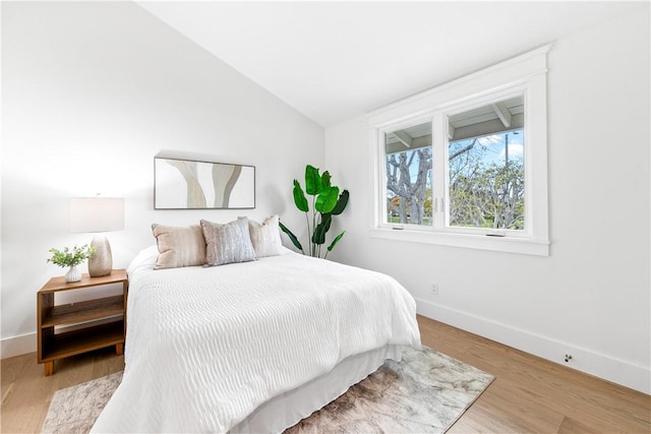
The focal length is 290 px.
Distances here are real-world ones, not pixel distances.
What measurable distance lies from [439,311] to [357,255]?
3.92 ft

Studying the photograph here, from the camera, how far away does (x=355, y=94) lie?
3.14 metres

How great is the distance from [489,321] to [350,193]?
205 cm

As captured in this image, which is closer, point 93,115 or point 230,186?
point 93,115

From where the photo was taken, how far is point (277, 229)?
2906mm

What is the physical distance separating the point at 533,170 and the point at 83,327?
3831 millimetres

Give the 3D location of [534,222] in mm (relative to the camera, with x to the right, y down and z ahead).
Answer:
(1543, 38, 2113)

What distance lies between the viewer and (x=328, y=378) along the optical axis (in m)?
1.59

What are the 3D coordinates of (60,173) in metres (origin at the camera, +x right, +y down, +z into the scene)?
(-2.15, -0.35, 2.32)

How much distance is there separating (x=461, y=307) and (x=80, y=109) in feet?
12.2

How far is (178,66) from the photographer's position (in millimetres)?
2873

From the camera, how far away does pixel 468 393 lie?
5.56ft

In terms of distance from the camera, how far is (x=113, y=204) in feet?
7.23

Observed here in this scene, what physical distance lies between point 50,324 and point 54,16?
7.80ft

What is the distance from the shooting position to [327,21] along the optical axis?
2.33m

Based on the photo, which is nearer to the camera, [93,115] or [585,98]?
[585,98]

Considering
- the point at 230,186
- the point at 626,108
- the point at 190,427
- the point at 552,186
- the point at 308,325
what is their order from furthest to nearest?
the point at 230,186 → the point at 552,186 → the point at 626,108 → the point at 308,325 → the point at 190,427

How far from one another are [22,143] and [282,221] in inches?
93.5

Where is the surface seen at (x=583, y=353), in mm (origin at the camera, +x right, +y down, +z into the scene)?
(1725, 912, 1916)

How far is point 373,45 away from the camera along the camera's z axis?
2416mm

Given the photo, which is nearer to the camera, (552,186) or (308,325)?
(308,325)

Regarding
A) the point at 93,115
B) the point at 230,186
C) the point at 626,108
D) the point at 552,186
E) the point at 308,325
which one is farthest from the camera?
the point at 230,186

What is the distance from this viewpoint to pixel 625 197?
1.75 metres
